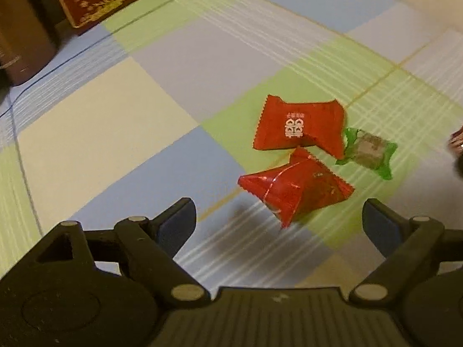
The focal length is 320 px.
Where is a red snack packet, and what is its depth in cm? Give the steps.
Location: (286, 125)
Edge pixels: (259, 120), (342, 130)
Span in the image = sqrt((342 - 259)^2 + (130 - 120)^2) = 84 px
Actual span ≈ 6.3 cm
Distance from the camera = focal length * actual span / span in the image = 320 * 6.3 / 84 = 24.0 cm
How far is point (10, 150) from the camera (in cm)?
25.1
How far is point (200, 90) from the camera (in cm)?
28.0
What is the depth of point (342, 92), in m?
0.269
